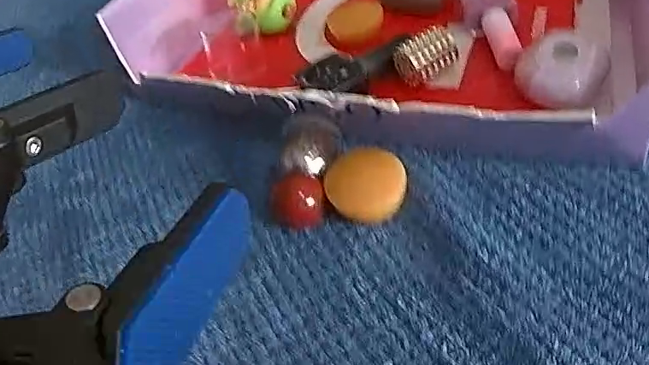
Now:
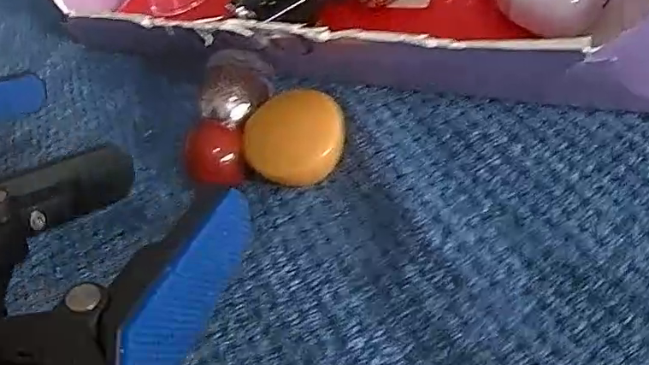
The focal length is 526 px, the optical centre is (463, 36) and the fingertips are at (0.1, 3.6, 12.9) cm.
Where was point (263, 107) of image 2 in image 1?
[337, 161]
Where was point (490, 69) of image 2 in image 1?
[519, 134]
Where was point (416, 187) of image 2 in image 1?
[465, 221]
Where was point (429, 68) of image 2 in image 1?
[472, 133]
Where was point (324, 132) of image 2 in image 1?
[389, 182]
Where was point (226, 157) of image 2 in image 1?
[309, 201]
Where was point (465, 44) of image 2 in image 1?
[503, 114]
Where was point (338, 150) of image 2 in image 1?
[401, 196]
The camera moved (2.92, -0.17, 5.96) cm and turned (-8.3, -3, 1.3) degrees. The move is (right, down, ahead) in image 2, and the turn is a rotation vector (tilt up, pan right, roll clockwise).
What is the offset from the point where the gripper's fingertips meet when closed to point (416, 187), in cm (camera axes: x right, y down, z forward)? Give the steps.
Match in image 1: (465, 221)
Lens distortion: small
With the camera's turn undone = (465, 221) rotated by (8.3, 3, -1.3) degrees = (495, 139)
Shift in x = 495 - 416 = 79 px
Pixels from centre = 495 - 463 = 32 px
Depth = (focal length × move right - pixels from centre × move ahead) / shift = (526 × 2.92 - 32 × 5.96) / 79 = (1535.92 - 190.72) / 79 = 1345.2 / 79 = 17.0 cm
Right of the camera ≈ -1.6 cm
Down from the camera ≈ 5.1 cm
Offset = (right, down, depth) - fingertips = (-1.6, 5.1, 17.0) - (0.1, 3.6, 12.9) = (-1.7, 1.5, 4.1) cm
If I closed now, would that point be between the fingertips? no
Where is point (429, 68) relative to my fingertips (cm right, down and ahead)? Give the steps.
Match in image 1: (472, 133)
Lens distortion: small
With the camera's turn undone = (472, 133) rotated by (8.3, 3, -1.3) degrees = (501, 55)
Shift in x = 501 - 429 = 72 px
Pixels from centre = 501 - 463 = 38 px
Depth = (focal length × move right - pixels from centre × move ahead) / shift = (526 × 2.92 - 38 × 5.96) / 72 = (1535.92 - 226.48) / 72 = 1309.44 / 72 = 18.2 cm
Right of the camera = (x - centre x) × depth / focal length = (429 - 463) × 18.2 / 526 = -1.2 cm
Down from the camera = (y - centre y) × depth / focal length = (68 - 36) × 18.2 / 526 = 1.1 cm
Offset = (right, down, depth) - fingertips = (-1.2, 1.1, 18.2) - (0.1, 3.6, 12.9) = (-1.3, -2.5, 5.3) cm
If I closed now, would that point be between the fingertips? no
